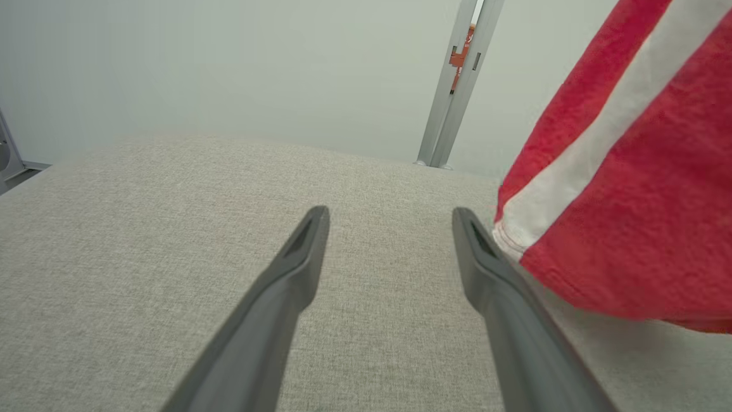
Question: How far back from the lens is the point at 112,378?
A) 159 mm B) 94 mm
Answer: A) 159 mm

Question: Is the point at 410,249 nearer the camera than the point at 316,378 is?
A) Yes B) No
Answer: B) No

Question: The point at 340,305 is less than 120 mm from camera, true?
A) Yes B) No
Answer: B) No

Question: Quick one: the point at 586,4 or the point at 370,189, which is farther out from the camera?
A) the point at 586,4 B) the point at 370,189
Answer: A) the point at 586,4

Question: The point at 586,4 to the point at 340,305, how far?
A) 359 mm B) 88 mm C) 177 mm D) 726 mm
Answer: D) 726 mm

Question: how far away is the point at 103,144 from the camera in this shot
A) 365 mm B) 760 mm C) 1582 mm D) 176 mm
Answer: A) 365 mm

